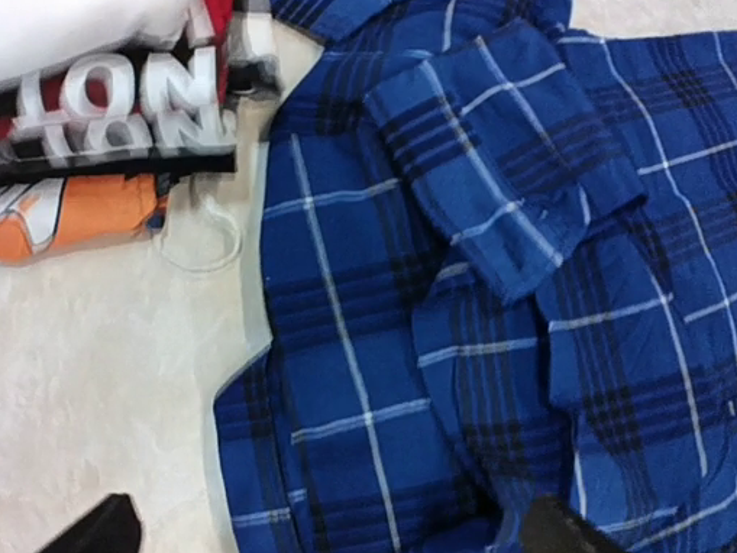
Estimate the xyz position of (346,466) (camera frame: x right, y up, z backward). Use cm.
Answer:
(-1.0, -10.1, -24.8)

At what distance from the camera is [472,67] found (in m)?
0.285

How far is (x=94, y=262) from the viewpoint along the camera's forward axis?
11.24 inches

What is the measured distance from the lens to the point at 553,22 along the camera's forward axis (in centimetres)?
31.4

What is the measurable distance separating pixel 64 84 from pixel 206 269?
139 mm

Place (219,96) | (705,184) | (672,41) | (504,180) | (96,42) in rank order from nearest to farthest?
1. (96,42)
2. (219,96)
3. (504,180)
4. (705,184)
5. (672,41)

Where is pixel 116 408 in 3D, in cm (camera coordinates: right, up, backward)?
(-15.3, -8.2, -26.7)

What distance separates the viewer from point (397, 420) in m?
0.252

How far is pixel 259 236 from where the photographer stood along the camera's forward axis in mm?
277

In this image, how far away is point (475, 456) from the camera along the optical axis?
246 millimetres

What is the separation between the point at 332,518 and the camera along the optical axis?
0.796 ft

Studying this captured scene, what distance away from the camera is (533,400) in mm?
258

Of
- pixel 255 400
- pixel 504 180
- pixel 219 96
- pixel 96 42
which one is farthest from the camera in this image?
pixel 504 180

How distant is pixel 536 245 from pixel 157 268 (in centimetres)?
22.4

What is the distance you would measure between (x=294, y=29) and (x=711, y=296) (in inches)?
13.67

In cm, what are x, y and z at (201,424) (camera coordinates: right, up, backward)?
(-9.6, -8.7, -26.7)

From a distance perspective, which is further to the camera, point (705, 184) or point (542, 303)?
point (705, 184)

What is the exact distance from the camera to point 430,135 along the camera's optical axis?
278mm

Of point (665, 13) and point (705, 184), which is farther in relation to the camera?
point (665, 13)

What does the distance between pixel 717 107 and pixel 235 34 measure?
363 mm

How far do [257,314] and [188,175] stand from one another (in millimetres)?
102

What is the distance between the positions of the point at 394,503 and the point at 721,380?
0.233 m

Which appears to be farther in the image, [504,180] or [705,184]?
[705,184]
